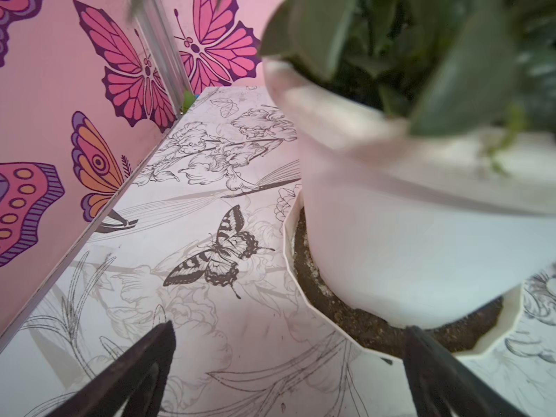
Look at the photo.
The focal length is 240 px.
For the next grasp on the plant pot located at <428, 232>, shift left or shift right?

right

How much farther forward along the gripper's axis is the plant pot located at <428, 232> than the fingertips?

6 millimeters

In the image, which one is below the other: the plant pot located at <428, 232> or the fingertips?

the fingertips

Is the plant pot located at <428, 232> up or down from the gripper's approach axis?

up

